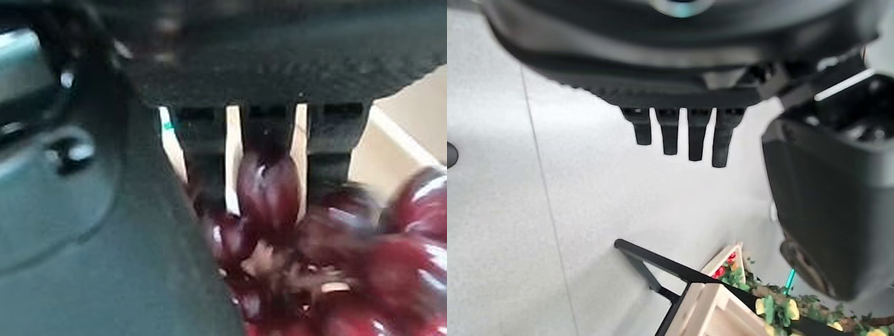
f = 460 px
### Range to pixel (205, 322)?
About 0.064 metres.

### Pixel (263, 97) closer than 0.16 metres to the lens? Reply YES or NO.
YES.

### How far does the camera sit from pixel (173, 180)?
About 0.063 metres.

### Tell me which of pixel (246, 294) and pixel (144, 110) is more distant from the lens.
Pixel (246, 294).

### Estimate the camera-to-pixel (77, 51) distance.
About 0.054 metres.

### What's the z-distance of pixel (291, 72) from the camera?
About 0.068 metres.

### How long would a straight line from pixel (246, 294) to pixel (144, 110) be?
About 0.067 metres.

